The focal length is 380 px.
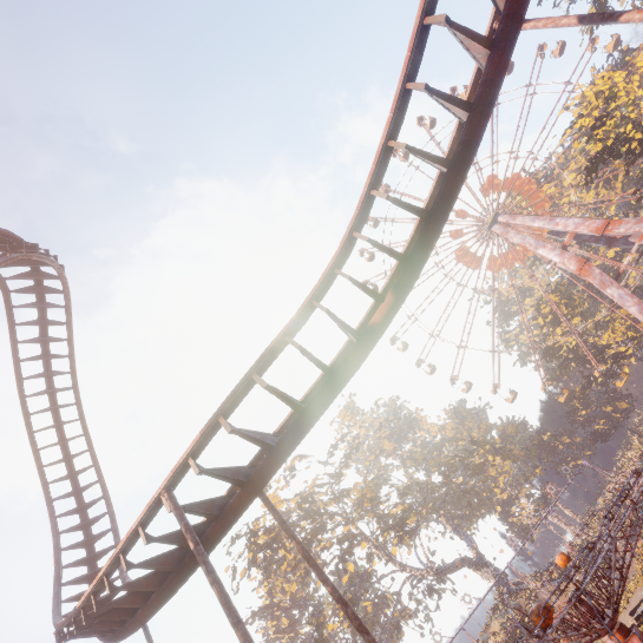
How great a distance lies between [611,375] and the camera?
1870 inches

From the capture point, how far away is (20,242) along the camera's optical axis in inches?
464

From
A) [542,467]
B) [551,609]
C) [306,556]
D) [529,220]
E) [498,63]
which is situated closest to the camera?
[498,63]

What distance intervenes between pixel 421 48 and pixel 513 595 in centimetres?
4852

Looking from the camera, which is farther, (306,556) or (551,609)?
(551,609)

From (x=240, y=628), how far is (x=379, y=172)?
7.32 metres

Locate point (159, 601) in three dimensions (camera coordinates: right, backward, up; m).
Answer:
(-3.57, -8.04, -6.17)

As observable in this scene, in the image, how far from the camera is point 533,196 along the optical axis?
159ft

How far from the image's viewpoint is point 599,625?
11015 millimetres

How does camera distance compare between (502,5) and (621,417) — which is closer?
(502,5)

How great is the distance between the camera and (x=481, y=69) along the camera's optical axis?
272 inches

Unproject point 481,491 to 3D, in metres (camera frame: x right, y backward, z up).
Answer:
(25.18, -59.57, -26.81)

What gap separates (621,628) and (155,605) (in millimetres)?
12528

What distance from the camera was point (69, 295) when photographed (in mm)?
16019

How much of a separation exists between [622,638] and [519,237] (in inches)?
1672

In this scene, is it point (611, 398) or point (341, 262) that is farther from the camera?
point (611, 398)

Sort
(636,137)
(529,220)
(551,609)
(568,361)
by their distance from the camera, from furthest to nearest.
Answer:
(568,361) → (529,220) → (636,137) → (551,609)

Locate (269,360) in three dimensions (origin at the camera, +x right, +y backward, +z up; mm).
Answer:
(-950, -6814, -715)

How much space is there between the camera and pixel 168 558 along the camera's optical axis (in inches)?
305

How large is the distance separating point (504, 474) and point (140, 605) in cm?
6396

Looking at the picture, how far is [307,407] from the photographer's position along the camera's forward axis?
23.3 feet

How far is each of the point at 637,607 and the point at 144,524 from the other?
94.6 feet

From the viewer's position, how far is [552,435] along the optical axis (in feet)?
226
